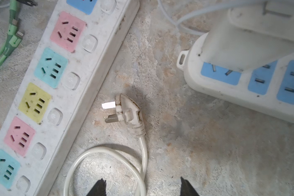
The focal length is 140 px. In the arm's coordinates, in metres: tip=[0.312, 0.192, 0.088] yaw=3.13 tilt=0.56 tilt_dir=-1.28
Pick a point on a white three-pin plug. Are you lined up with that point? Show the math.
White three-pin plug: at (127, 114)
Where the gripper would land: (151, 157)
Error right in the image ~ -0.023 m
Error up in the image ~ 0.047 m
Image right, in the arm's axes = (cos(yaw), sin(yaw)) = (cos(3.13), sin(3.13)) = (-1.000, 0.012)
Image up, in the arm's axes = (-sin(yaw), cos(yaw)) = (-0.012, -1.000)
Move = error right * image right + error up * image up = -0.023 * (-1.000, 0.012) + 0.047 * (-0.012, -1.000) = (0.022, -0.047) m
Goal = tip + move = (0.312, 0.192) + (0.022, -0.047) = (0.334, 0.145) m
Length of the move = sqrt(0.022**2 + (-0.047)**2) = 0.052 m
Lined up (within 0.02 m)? 0.052 >= 0.02, so no
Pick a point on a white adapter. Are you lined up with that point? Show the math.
White adapter: at (252, 38)
Where the gripper would land: (151, 157)
Error right in the image ~ 0.066 m
Error up in the image ~ 0.085 m
Image right, in the arm's axes = (cos(yaw), sin(yaw)) = (cos(3.13), sin(3.13)) = (-1.000, 0.012)
Image up, in the arm's axes = (-sin(yaw), cos(yaw)) = (-0.012, -1.000)
Move = error right * image right + error up * image up = 0.066 * (-1.000, 0.012) + 0.085 * (-0.012, -1.000) = (-0.067, -0.084) m
Goal = tip + move = (0.312, 0.192) + (-0.067, -0.084) = (0.245, 0.108) m
Length of the move = sqrt((-0.067)**2 + (-0.084)**2) = 0.107 m
Lined up (within 0.02 m)? 0.107 >= 0.02, so no
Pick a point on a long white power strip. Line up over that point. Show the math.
Long white power strip: at (100, 38)
Where the gripper would land: (151, 157)
Error right in the image ~ -0.049 m
Error up in the image ~ 0.122 m
Image right, in the arm's axes = (cos(yaw), sin(yaw)) = (cos(3.13), sin(3.13)) = (-1.000, 0.012)
Image up, in the arm's axes = (-sin(yaw), cos(yaw)) = (-0.012, -1.000)
Move = error right * image right + error up * image up = -0.049 * (-1.000, 0.012) + 0.122 * (-0.012, -1.000) = (0.048, -0.123) m
Goal = tip + move = (0.312, 0.192) + (0.048, -0.123) = (0.360, 0.069) m
Length of the move = sqrt(0.048**2 + (-0.123)**2) = 0.132 m
Lined up before moving (within 0.02 m)? 0.132 >= 0.02, so no
